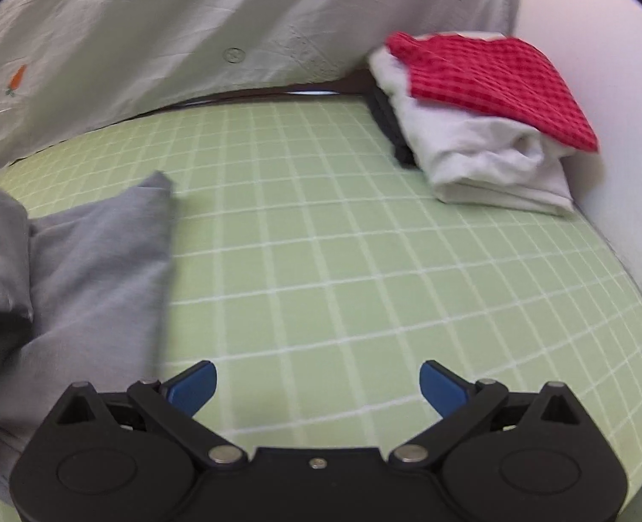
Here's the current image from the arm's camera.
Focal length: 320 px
white garment (x, y): (484, 160)
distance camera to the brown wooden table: not visible
grey garment (x, y): (89, 270)
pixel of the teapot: no teapot in view
